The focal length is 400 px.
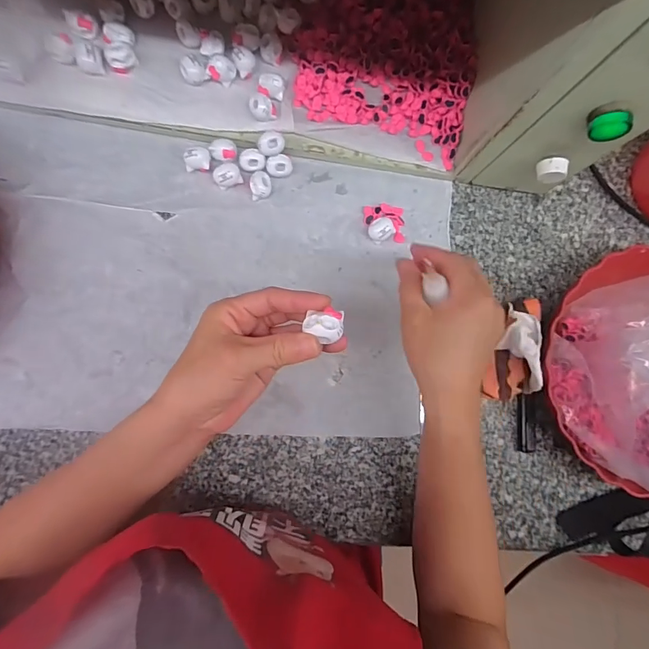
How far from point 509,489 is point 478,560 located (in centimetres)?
12.1

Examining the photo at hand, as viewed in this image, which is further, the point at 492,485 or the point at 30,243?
the point at 492,485

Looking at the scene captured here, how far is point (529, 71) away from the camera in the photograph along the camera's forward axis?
0.30 m

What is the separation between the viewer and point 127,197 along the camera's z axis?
0.39 m

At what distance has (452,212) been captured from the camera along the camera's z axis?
1.424 ft

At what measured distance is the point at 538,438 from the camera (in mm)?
425

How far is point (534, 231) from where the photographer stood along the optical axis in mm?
444

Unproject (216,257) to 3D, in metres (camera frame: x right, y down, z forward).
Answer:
(-0.106, -0.065, 0.393)

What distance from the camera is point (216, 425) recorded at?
0.27m

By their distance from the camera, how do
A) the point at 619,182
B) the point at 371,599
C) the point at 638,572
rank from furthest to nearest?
the point at 638,572, the point at 619,182, the point at 371,599

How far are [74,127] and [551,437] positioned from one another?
573mm

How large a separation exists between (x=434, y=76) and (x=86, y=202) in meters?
0.37

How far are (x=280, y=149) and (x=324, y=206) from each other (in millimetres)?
68

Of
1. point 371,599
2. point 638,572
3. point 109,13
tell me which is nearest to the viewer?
point 371,599

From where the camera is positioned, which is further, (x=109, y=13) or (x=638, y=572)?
(x=638, y=572)

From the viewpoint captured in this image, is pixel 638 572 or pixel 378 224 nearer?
pixel 378 224

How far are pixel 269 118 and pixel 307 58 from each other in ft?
0.24

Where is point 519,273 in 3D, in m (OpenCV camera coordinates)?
(0.213, -0.056, 0.438)

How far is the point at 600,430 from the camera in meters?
0.41

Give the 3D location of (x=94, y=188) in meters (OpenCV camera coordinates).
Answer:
(-0.224, -0.132, 0.390)

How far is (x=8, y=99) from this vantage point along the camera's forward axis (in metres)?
0.37

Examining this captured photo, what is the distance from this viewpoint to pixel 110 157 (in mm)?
393

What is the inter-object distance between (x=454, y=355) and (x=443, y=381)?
0.066 ft
